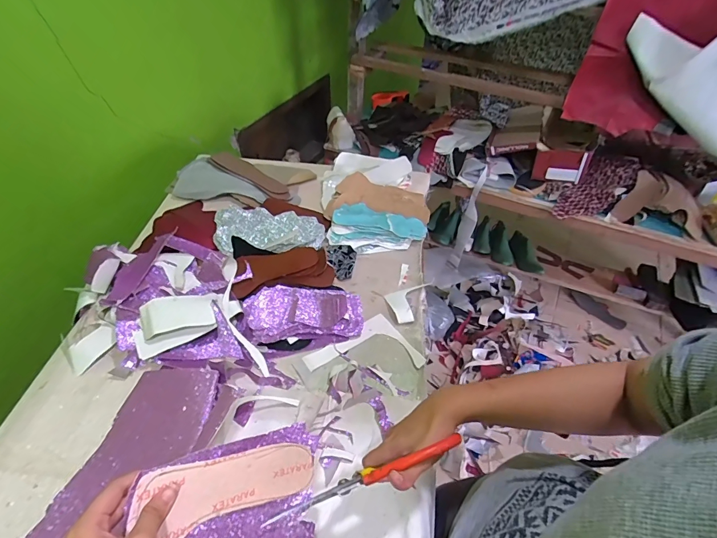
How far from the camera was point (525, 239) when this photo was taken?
1573 millimetres

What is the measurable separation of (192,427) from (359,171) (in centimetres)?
64.2

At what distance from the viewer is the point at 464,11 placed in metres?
1.060

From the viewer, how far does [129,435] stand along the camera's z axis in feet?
1.698

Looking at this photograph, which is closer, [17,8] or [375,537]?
[375,537]

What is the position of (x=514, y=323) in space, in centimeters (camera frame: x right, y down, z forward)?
(64.7, 22.5, 159.8)

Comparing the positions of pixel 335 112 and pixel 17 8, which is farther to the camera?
pixel 335 112

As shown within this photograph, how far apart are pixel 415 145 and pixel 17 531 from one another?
1254 millimetres

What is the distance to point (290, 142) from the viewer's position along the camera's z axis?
1.917m

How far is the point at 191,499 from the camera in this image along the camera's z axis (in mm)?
343

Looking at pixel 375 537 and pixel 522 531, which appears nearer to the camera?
pixel 522 531

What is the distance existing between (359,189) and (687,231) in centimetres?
94.6

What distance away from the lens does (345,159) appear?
0.963 meters

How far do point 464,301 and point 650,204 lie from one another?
0.759 m

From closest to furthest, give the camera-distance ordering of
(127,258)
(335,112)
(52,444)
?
(52,444)
(127,258)
(335,112)

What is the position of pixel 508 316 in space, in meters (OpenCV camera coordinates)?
(0.623, 0.196, 1.609)

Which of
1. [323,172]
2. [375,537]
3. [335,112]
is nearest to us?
[375,537]

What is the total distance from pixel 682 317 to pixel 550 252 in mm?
473

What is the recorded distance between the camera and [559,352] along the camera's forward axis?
4.962ft

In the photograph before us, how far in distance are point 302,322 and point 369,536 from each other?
1.048 feet

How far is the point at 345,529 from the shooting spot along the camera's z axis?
47.5 centimetres

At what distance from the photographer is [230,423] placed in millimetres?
557

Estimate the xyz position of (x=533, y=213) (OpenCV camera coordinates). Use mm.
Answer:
(537, -171, 1187)
